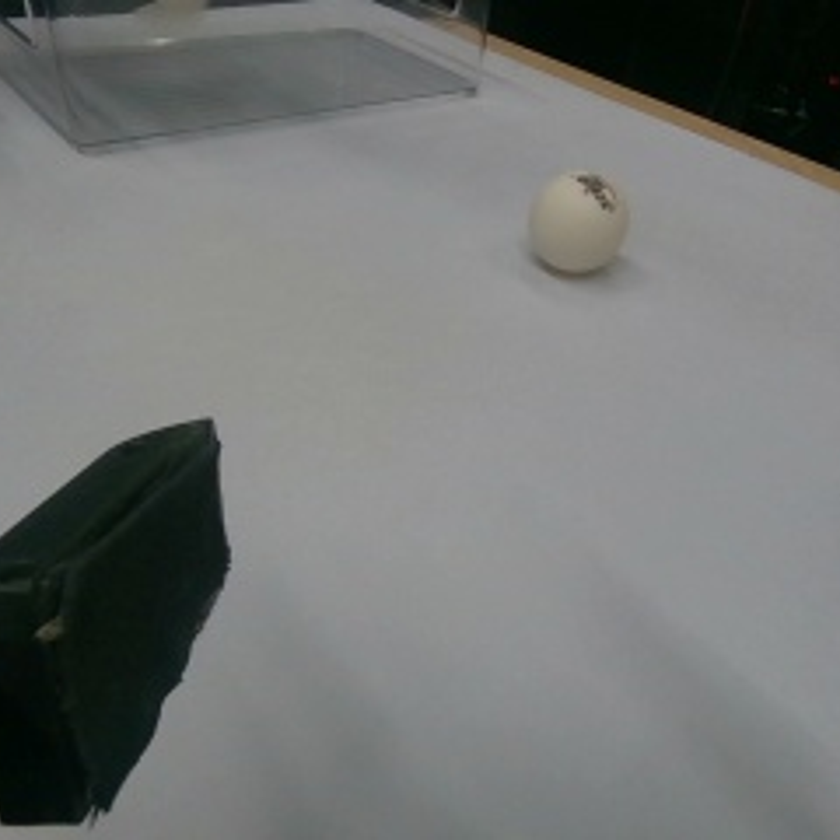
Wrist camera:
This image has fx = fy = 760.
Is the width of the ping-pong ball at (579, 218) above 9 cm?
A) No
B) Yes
A) No

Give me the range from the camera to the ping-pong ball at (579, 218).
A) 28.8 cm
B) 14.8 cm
A) 28.8 cm

